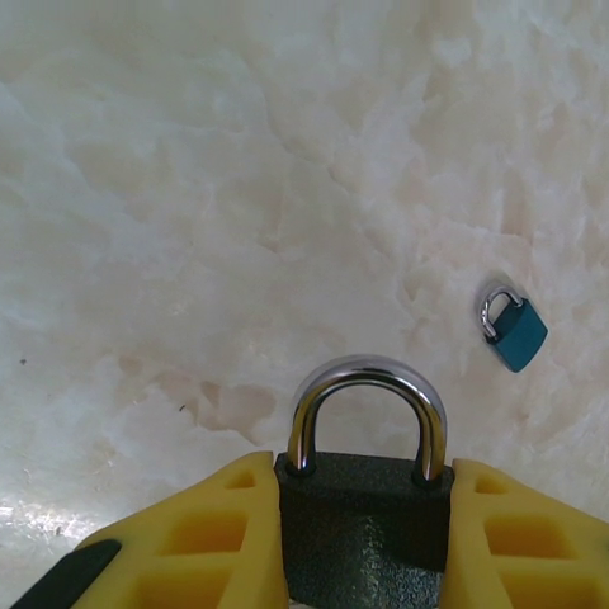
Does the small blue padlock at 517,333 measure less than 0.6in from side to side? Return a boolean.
False

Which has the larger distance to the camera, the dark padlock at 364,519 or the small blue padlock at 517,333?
The small blue padlock

